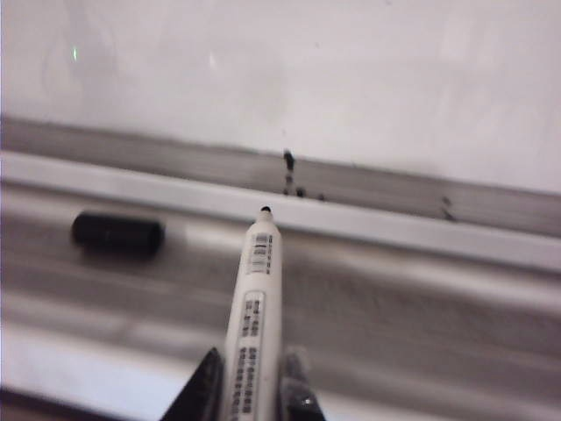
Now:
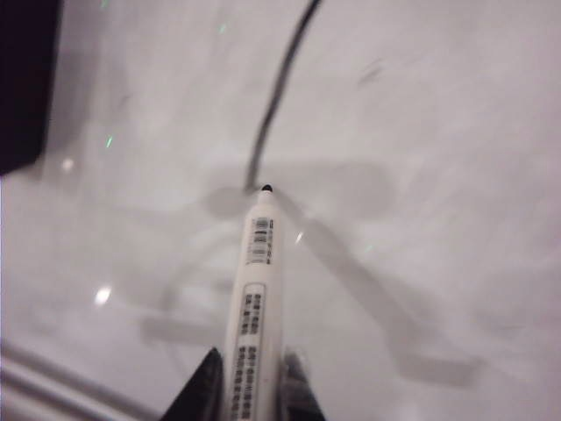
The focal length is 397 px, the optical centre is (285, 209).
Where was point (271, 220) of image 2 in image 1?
moved
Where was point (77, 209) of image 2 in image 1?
out of view
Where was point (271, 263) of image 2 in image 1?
moved
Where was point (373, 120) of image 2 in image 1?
out of view
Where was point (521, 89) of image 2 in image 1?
out of view
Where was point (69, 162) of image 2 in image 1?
out of view
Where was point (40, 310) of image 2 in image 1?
out of view
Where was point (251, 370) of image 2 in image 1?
moved
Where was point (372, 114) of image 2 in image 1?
out of view
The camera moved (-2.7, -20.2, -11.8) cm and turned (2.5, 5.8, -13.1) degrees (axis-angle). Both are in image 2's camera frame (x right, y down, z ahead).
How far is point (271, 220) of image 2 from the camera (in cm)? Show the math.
Same point in image 1: it moved, so can't triangulate
Estimated depth ≈ 14.2 cm
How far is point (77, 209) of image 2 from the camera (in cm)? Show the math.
Same point in image 1: out of view, so can't triangulate
Estimated depth ≈ 20.8 cm
